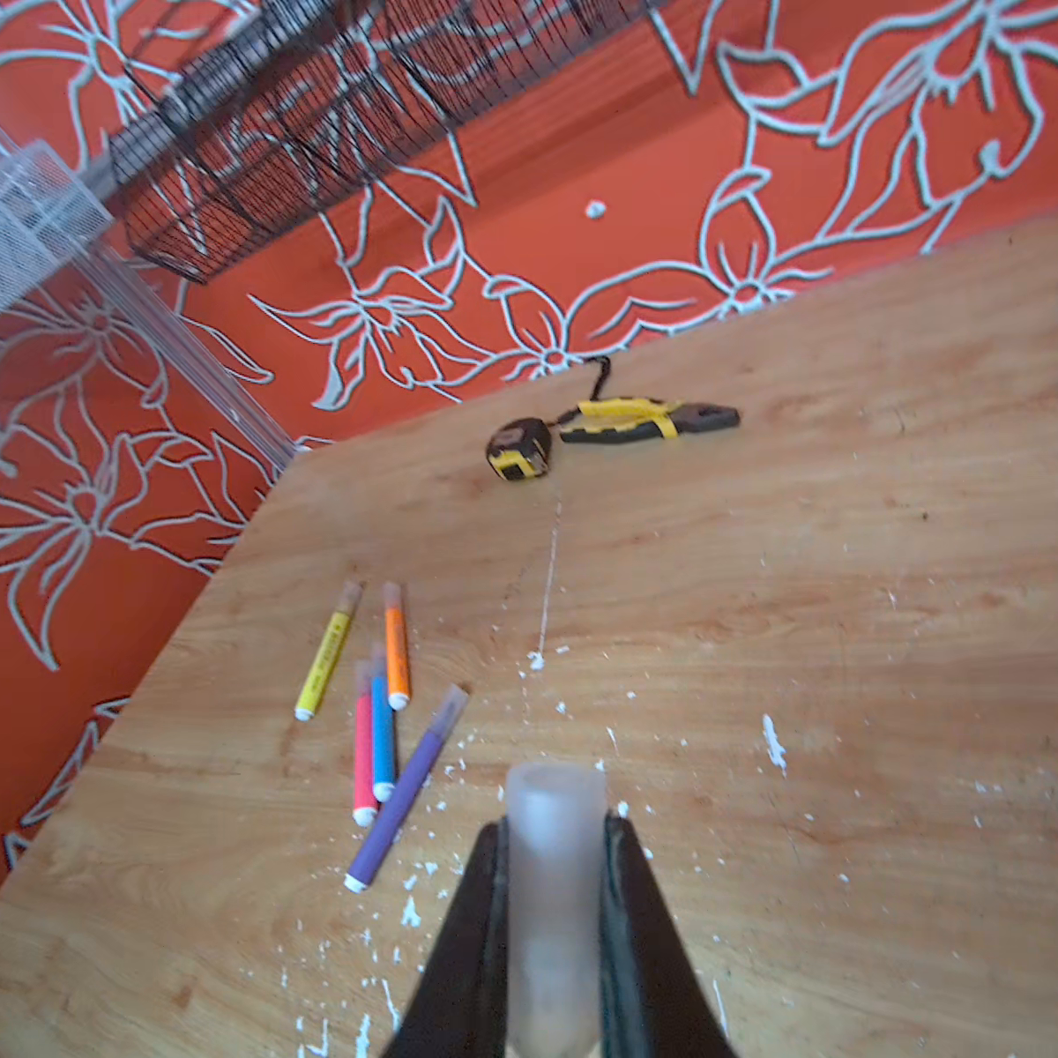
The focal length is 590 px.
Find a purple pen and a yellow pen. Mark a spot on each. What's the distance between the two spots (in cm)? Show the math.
Purple pen: pixel (411, 787), depth: about 40.8 cm
Yellow pen: pixel (327, 655), depth: about 54.9 cm
Difference across the image: about 12.4 cm
Depth difference = 54.9 - 40.8 = 14.1 cm
Distance = sqrt(difference across the image^2 + depth difference^2) = sqrt(12.4^2 + 14.1^2) = 18.8 cm
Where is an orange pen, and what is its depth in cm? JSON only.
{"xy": [396, 646], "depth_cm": 50.7}
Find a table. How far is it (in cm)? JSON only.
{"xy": [1013, 549], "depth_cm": 32.3}
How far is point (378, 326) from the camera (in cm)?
76.4
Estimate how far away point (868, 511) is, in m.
0.383
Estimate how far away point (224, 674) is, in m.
0.629
